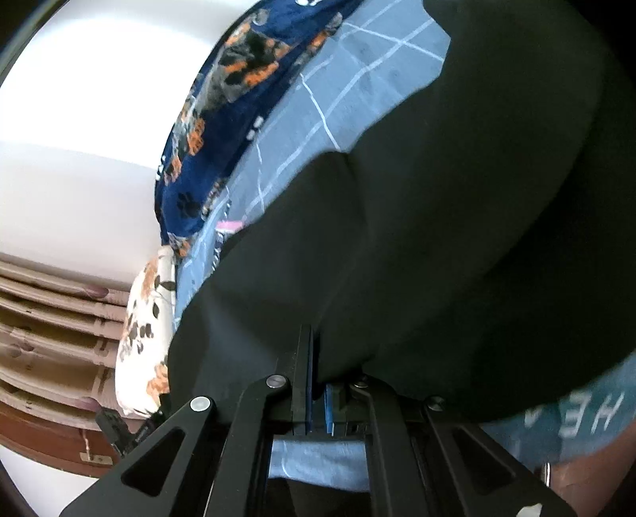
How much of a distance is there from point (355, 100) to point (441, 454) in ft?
0.83

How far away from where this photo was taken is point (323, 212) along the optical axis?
0.531ft

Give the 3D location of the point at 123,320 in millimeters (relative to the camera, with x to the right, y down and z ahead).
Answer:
(-925, 244, 877)

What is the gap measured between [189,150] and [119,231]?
597 millimetres

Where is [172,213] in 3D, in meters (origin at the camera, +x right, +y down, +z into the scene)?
(-0.356, -0.139, 0.516)

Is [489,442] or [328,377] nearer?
[489,442]

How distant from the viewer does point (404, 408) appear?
0.07 metres

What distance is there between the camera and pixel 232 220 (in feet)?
1.21

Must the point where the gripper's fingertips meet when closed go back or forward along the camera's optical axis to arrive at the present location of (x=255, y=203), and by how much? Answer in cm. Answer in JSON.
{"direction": "forward", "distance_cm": 17.9}

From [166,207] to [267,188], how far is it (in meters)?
0.40

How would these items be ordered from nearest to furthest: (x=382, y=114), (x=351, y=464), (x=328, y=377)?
(x=328, y=377) < (x=351, y=464) < (x=382, y=114)

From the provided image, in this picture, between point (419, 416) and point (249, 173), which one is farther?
point (249, 173)

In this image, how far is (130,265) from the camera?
88.1 centimetres

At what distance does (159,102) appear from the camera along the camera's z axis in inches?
15.92

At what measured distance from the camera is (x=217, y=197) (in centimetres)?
47.2

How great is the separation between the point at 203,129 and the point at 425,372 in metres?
0.48

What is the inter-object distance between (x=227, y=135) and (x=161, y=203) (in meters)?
0.34

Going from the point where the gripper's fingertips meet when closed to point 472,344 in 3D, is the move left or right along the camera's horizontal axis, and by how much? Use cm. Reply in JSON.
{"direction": "right", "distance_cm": 6.7}

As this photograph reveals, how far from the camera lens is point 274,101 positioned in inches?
13.37

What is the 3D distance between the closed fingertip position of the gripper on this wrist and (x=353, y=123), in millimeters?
177

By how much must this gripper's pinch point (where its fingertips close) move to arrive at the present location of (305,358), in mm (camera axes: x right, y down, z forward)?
(-5, -2, -40)

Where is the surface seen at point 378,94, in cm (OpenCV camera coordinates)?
(5.4, -15.2, 16.8)

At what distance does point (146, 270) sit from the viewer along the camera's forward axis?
79.9cm

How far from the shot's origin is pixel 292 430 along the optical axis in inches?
2.47

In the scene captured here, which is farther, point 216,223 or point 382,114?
point 216,223

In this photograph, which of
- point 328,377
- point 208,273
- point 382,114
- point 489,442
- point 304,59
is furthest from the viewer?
point 208,273
